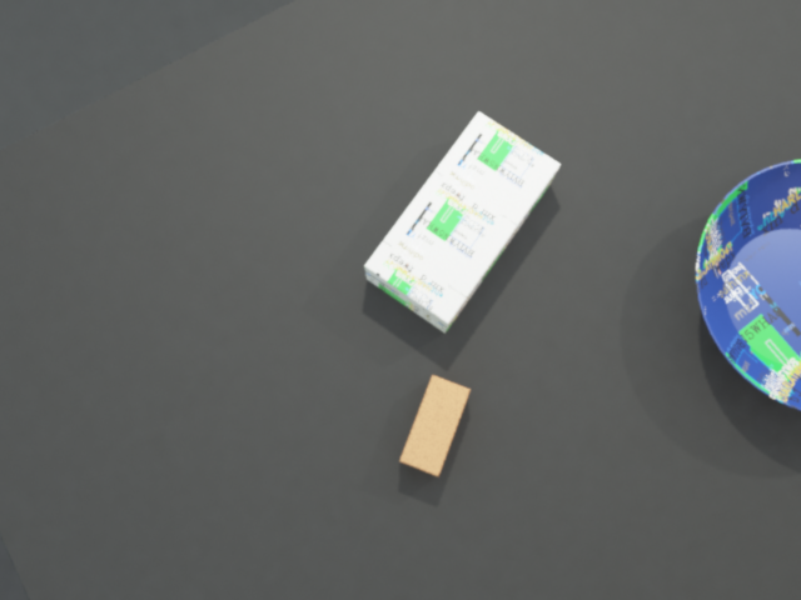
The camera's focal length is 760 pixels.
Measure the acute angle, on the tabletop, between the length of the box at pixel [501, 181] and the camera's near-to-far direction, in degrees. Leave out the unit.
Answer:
36
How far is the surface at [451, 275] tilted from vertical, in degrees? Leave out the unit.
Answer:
90
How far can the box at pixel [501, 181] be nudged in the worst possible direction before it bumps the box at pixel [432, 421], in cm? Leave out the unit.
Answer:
3.5
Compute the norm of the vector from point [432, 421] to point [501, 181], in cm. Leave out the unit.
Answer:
17.5
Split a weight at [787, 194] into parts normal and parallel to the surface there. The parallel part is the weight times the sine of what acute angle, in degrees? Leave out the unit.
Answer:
49
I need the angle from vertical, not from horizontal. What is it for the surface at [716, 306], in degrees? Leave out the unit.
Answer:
43
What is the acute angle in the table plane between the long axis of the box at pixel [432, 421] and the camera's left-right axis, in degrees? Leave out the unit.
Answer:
69
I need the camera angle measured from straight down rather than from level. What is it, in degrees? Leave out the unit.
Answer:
12
